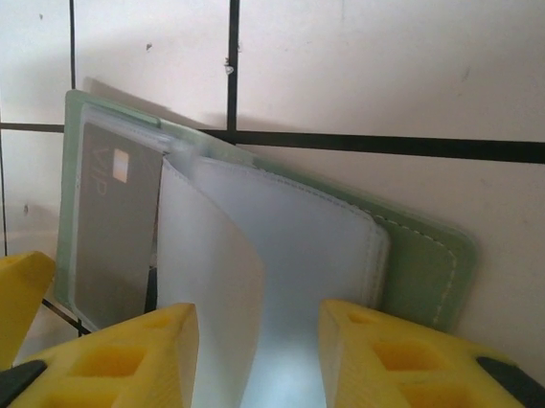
If a hook dragged the black credit card seen at (120,168) horizontally until it reached the nearer side edge of the picture, would it move left or right? left
If the image were rotated by two quarter turns, would the green cover seen at (433,257) sit on the right or left? left
Which side of the image, left or right, is nearer to the black credit card seen at (120,168)? left
